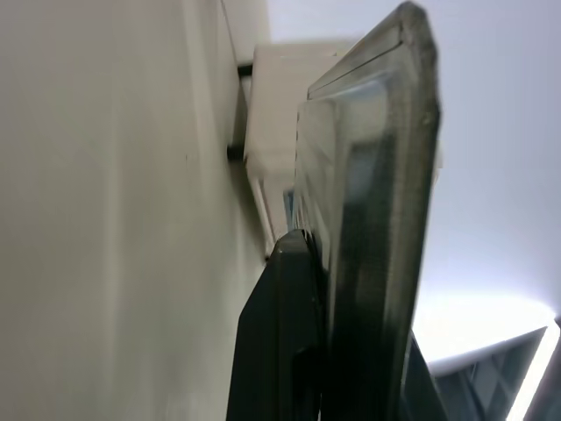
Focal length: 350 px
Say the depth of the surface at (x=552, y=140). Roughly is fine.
76 cm.
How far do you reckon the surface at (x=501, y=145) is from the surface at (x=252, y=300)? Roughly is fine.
88 cm.
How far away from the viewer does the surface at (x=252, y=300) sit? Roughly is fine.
6 cm.
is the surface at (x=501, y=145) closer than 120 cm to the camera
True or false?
True.
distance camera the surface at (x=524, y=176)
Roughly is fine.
80 cm.
